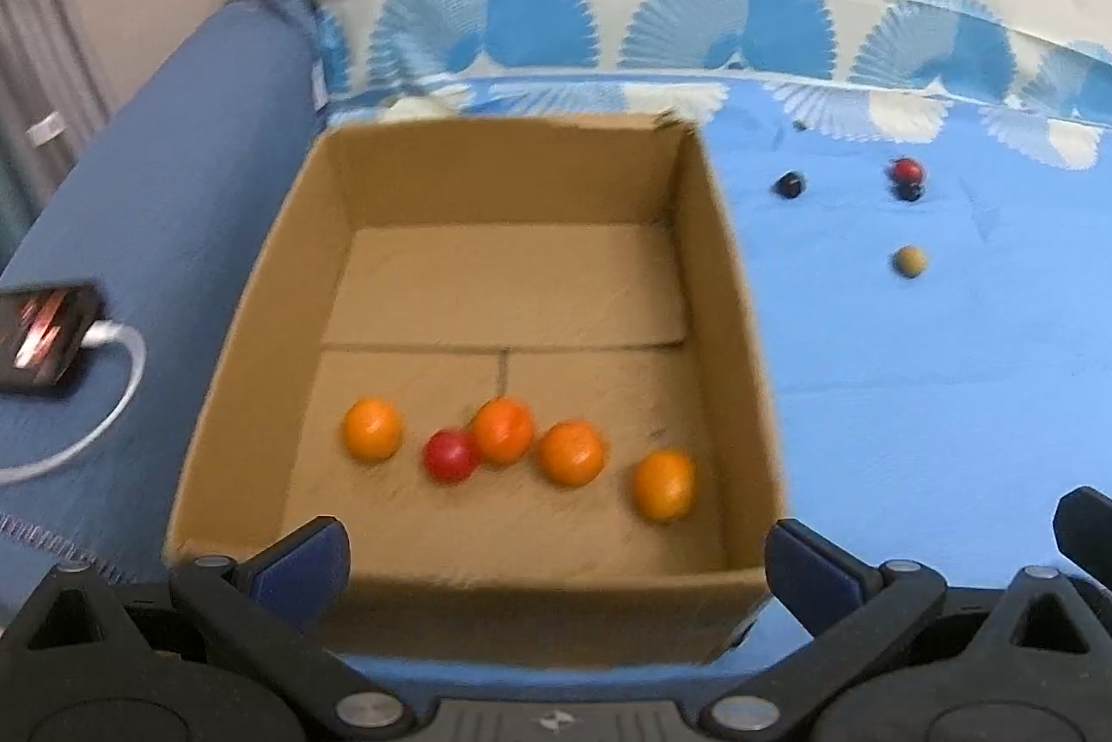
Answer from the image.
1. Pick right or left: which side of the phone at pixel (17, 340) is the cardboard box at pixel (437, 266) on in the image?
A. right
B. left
A
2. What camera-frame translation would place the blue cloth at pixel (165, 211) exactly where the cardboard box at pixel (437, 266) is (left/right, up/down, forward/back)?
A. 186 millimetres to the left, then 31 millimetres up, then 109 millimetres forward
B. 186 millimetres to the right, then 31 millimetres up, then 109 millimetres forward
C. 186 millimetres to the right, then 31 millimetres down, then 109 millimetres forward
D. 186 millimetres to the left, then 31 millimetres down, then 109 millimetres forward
C
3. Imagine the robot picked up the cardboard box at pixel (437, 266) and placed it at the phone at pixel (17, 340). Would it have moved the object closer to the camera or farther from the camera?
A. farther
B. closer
B
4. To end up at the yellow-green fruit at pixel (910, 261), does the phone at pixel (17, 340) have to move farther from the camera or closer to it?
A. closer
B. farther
B
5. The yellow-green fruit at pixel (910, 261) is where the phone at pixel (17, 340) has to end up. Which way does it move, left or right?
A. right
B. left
A
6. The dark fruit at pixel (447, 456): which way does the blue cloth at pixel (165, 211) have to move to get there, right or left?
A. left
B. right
B
